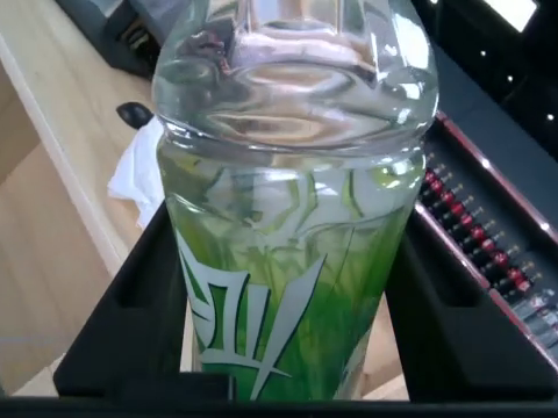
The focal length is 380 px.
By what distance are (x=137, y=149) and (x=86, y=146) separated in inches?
3.63

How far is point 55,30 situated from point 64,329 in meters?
0.885

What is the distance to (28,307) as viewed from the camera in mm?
1209

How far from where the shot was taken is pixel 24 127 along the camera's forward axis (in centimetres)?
105.8

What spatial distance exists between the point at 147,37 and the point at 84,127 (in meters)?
0.526

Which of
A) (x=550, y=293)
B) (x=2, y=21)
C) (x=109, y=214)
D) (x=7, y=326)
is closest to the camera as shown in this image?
(x=109, y=214)

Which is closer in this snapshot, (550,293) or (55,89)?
(55,89)

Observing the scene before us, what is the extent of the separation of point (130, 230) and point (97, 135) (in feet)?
0.643

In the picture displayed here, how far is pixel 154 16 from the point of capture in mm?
804

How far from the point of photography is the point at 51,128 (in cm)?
46.3

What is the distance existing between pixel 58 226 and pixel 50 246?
74 mm

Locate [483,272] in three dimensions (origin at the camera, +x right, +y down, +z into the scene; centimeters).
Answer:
(107.3, 33.5, 204.9)

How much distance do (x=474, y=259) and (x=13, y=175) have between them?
216.3cm

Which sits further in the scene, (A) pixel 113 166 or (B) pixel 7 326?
(B) pixel 7 326

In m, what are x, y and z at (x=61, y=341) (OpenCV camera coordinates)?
(-0.681, 0.416, 1.128)

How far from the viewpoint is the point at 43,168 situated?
3.945 feet

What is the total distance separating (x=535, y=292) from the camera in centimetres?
196.0

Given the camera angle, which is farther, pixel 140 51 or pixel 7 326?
pixel 7 326

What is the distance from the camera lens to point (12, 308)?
1238 mm

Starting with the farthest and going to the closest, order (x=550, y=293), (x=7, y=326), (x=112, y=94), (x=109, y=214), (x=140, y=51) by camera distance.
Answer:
(x=550, y=293) > (x=7, y=326) > (x=140, y=51) > (x=112, y=94) > (x=109, y=214)

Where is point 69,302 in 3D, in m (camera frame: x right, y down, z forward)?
(-0.662, 0.295, 1.141)

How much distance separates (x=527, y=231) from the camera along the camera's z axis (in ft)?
6.728

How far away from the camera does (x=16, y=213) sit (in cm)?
123.8
